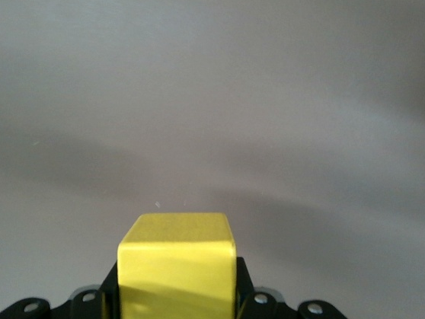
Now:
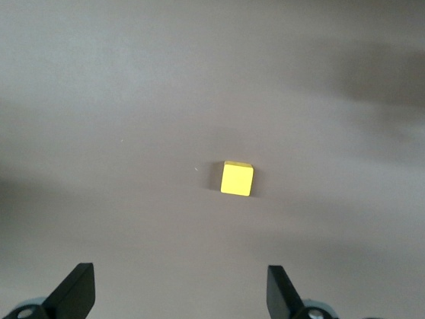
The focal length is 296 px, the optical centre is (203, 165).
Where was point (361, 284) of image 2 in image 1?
out of view
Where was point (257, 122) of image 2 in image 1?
[268, 145]
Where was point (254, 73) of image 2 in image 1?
[276, 58]
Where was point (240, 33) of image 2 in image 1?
out of view
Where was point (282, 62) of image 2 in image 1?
[331, 46]
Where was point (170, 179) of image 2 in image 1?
[114, 214]
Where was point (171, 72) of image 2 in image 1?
[128, 35]
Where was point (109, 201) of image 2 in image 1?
[14, 234]
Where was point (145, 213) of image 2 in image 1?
[71, 258]
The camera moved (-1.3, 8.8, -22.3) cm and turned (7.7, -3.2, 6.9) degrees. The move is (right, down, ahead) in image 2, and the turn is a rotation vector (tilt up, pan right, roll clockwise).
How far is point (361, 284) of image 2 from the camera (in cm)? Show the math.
Same point in image 1: out of view, so can't triangulate
Depth by eye: about 55.7 cm
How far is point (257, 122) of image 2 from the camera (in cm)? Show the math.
Same point in image 1: (268, 145)
Lens distortion: small
Corrected for the turn = (268, 145) rotated by (-7.7, 3.2, -6.9) degrees = (285, 176)
Disparity in y = 176 - 122 = 54 px
Pixels from centre = 176 - 165 = 11 px
Depth = (focal length * move down - pixels from centre * move ahead) / disparity = (296 * 8.8 - 11 * (-22.3)) / 54 = (2604.8 - (-245.3)) / 54 = 2850.1 / 54 = 52.8 cm
